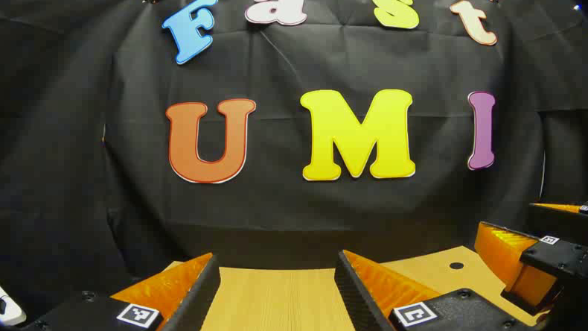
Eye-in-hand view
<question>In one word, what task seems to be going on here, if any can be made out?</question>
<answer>unclear</answer>
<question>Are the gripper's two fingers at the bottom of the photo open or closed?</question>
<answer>open</answer>
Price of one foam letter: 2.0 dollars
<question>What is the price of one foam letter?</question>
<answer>One foam letter costs 2.0 dollars.</answer>
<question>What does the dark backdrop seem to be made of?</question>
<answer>black fabric</answer>
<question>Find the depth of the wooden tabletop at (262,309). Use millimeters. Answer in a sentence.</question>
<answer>Its depth is about 463mm.</answer>
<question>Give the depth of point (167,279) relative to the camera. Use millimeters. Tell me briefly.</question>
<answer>Close to 100mm.</answer>
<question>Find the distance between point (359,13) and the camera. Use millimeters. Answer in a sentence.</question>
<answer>Point (359,13) sits about 676mm away.</answer>
